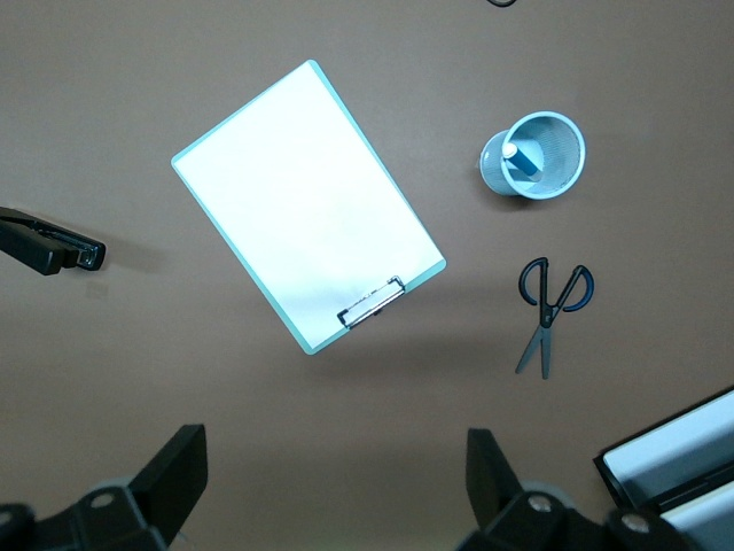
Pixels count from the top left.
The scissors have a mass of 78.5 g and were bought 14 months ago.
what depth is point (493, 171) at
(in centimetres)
I'd say 50.6 centimeters.
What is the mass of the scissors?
78.5 g
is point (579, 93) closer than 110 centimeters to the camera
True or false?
True
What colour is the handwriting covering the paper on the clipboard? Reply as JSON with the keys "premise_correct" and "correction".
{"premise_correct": false, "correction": "The paper on the clipboard is blank, with no handwriting visible."}
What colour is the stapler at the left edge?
The stapler is black.
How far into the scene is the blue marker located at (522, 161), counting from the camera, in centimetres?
Depth: 48.1 centimeters.
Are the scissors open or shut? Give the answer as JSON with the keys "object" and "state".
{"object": "scissors", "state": "open"}
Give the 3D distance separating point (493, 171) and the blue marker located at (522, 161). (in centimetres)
Around 3.5 centimeters, point to point.
